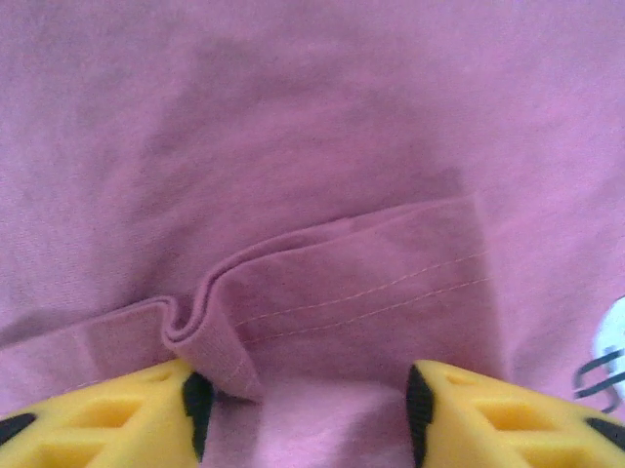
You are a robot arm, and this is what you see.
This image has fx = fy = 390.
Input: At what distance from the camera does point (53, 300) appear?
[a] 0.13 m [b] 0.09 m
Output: [b] 0.09 m
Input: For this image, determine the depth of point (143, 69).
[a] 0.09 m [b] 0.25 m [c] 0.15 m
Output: [a] 0.09 m
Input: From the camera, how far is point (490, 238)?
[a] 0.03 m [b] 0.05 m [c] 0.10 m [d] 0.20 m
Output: [c] 0.10 m
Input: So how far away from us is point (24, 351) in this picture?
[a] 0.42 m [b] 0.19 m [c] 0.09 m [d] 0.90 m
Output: [c] 0.09 m
